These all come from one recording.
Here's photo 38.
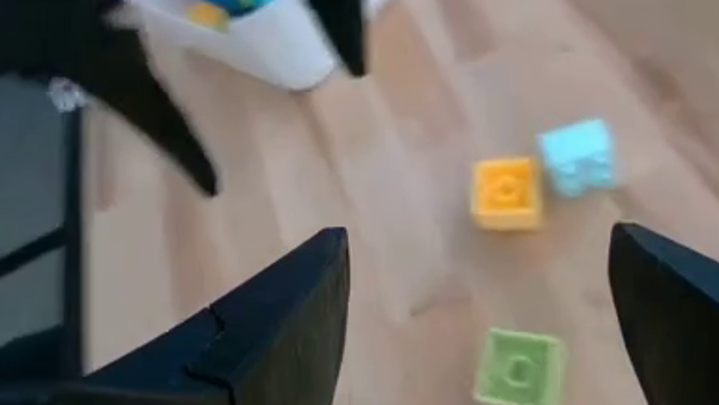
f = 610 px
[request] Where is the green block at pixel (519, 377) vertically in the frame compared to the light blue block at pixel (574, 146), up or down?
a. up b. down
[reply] b
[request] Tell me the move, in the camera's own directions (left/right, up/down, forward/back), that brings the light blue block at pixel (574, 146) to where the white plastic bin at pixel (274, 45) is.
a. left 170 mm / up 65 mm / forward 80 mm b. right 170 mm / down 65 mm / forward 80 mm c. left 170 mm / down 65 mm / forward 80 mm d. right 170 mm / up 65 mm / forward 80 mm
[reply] a
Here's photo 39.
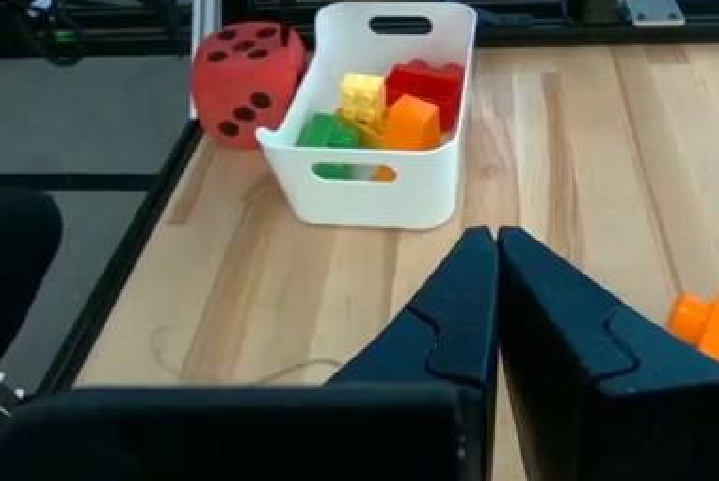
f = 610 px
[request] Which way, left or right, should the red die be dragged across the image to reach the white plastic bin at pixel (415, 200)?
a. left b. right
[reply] b
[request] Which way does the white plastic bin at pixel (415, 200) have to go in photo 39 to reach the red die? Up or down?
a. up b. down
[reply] a
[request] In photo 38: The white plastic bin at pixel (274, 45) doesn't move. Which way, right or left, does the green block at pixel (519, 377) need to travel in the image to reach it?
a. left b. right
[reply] a
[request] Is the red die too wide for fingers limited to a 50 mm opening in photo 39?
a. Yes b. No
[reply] a
